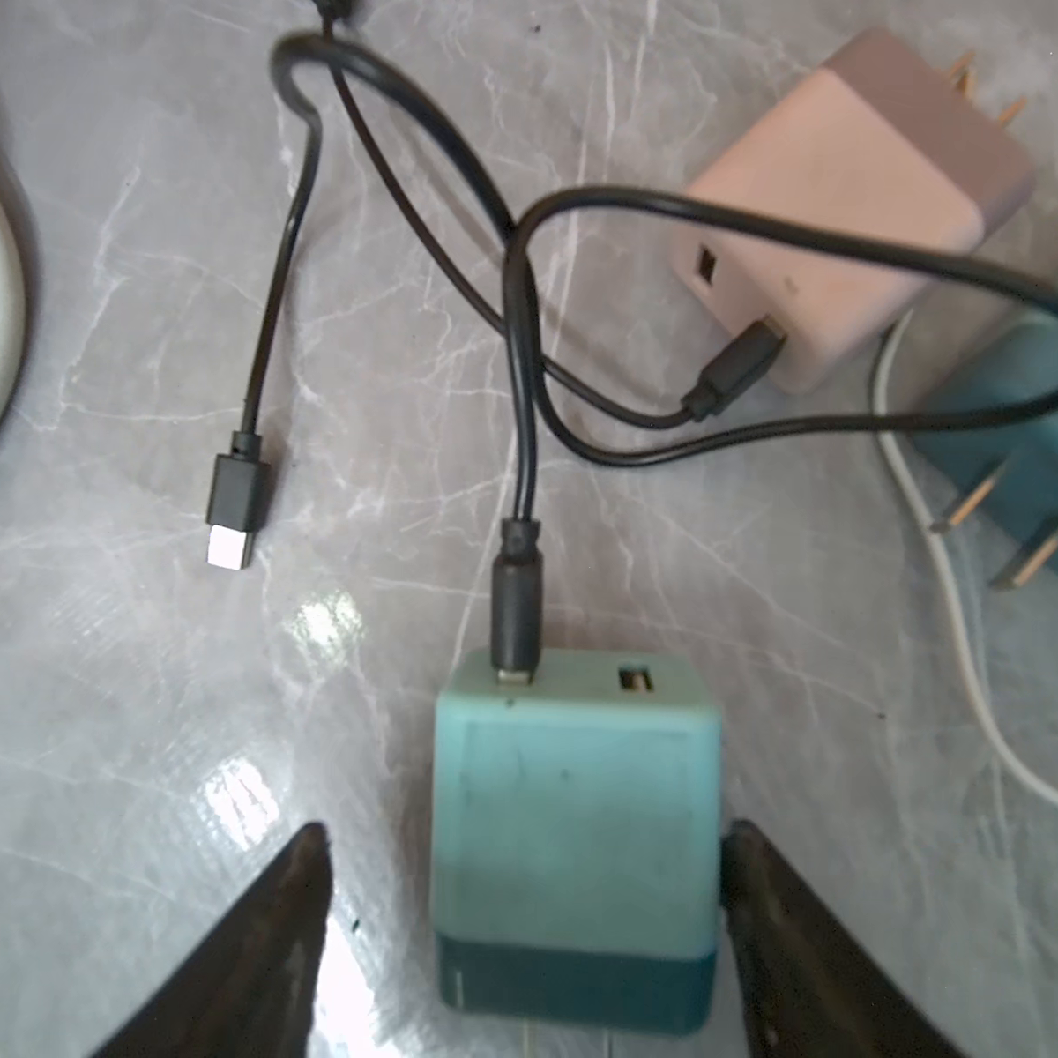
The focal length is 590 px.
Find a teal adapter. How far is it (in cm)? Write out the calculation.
Position in the image: (577, 762)
Edges: (432, 837), (719, 844)
Span in pixels = sqrt((719 - 432)^2 + (844 - 837)^2) = 287 px
Actual span: about 4.1 cm
Distance = focal length * actual span / span in pixels = 590 * 4.1 / 287 = 8.4 cm
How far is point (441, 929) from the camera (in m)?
0.083
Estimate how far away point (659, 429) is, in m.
0.114
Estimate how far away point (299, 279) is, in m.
0.137
